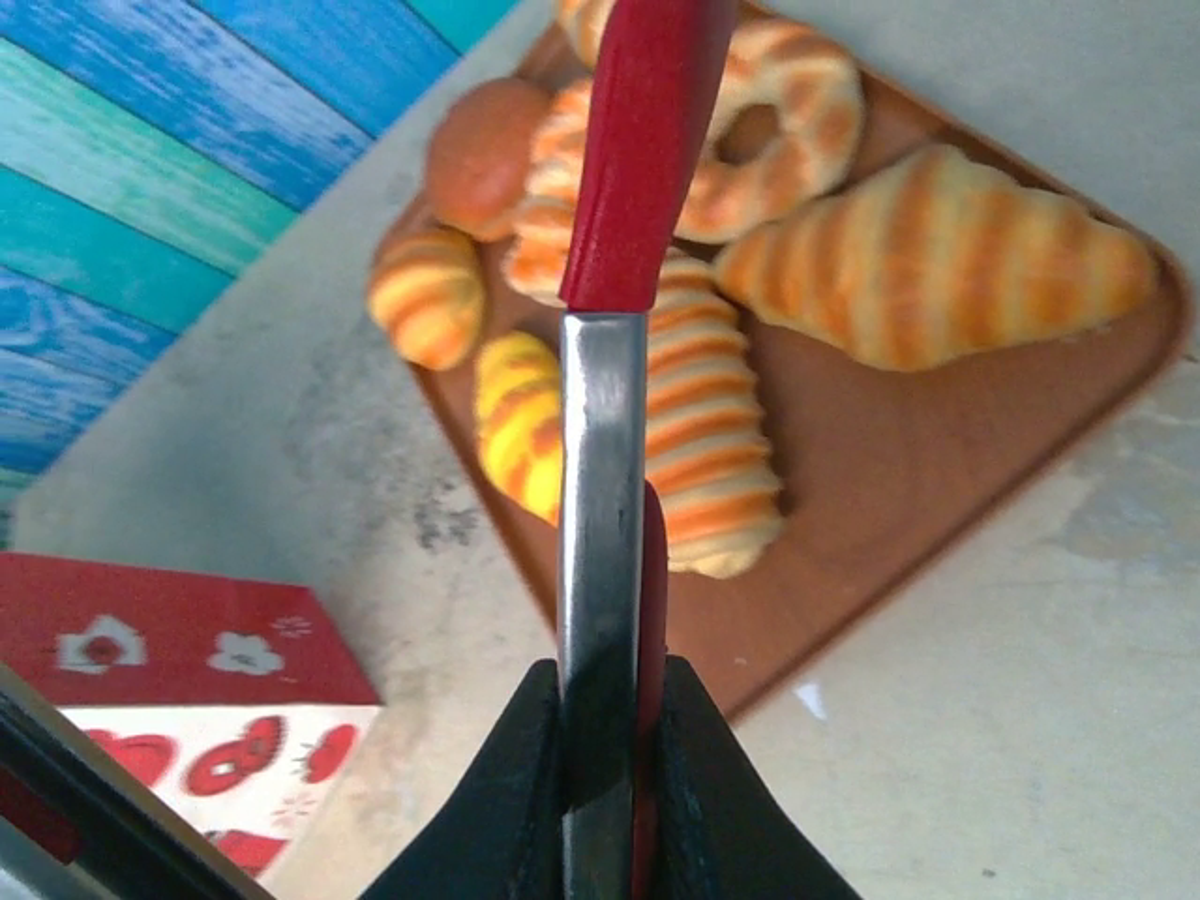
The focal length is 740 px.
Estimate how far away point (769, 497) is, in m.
0.284
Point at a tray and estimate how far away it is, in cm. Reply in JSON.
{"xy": [893, 464], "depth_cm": 27.8}
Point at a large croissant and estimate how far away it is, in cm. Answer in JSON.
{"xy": [940, 261], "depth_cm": 24.1}
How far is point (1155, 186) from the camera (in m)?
0.252
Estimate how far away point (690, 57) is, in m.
0.064
